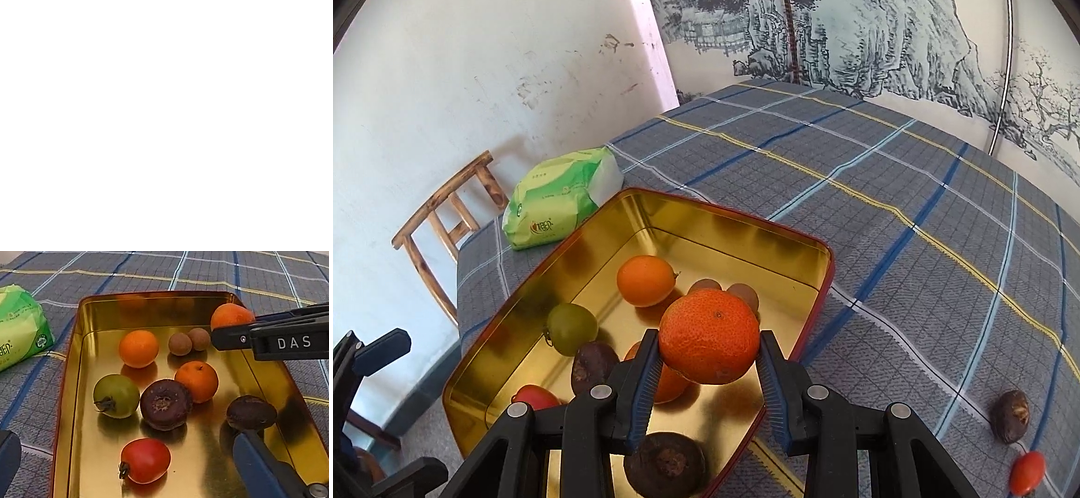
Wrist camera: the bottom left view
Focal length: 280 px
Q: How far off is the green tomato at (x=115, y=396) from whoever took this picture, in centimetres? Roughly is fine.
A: ~22 cm.
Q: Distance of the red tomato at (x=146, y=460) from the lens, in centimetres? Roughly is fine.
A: ~18 cm.
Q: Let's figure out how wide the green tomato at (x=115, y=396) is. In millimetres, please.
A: ~37 mm.
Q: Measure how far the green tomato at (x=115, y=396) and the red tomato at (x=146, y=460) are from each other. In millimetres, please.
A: ~59 mm.
